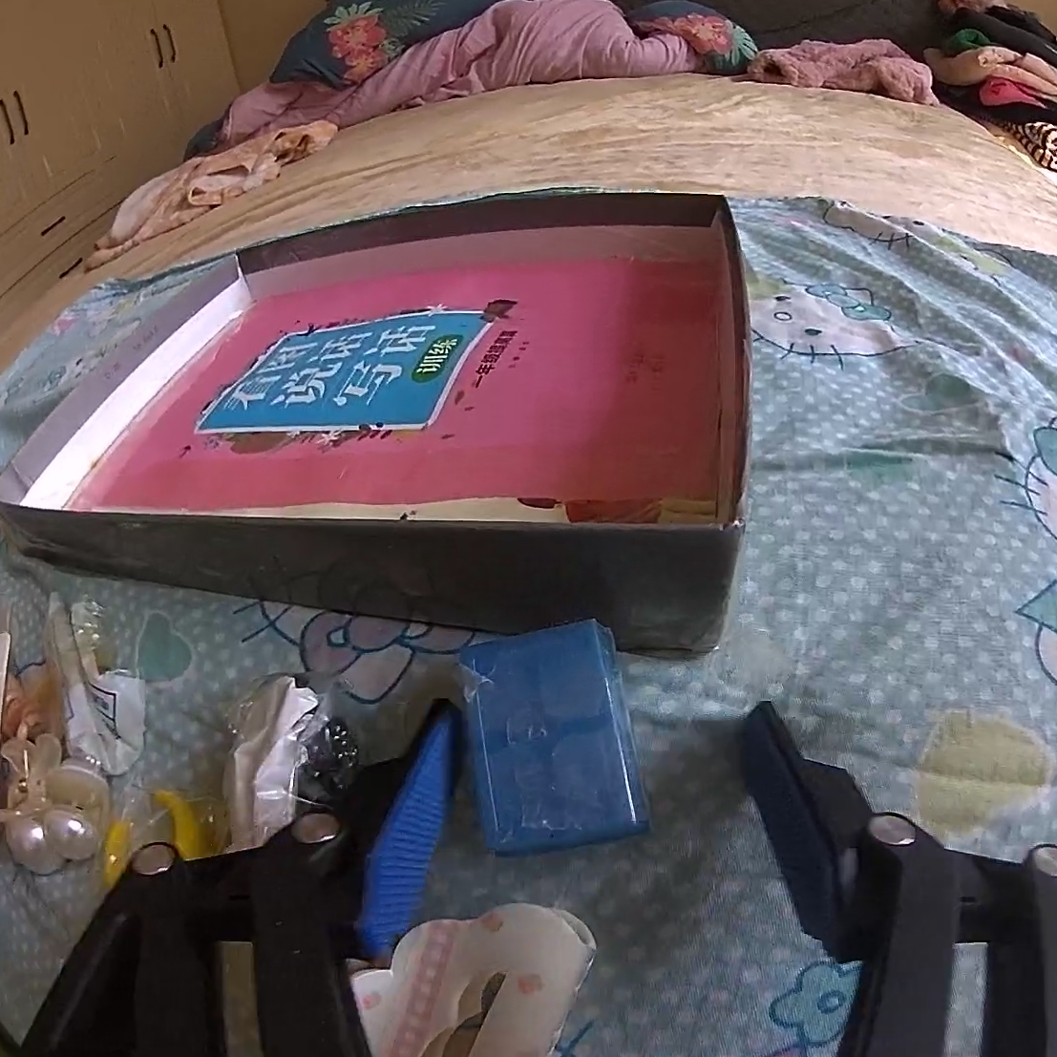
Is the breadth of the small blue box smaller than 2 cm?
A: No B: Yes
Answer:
A
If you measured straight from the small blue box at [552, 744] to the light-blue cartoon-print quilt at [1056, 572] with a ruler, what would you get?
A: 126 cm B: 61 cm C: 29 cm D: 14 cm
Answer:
D
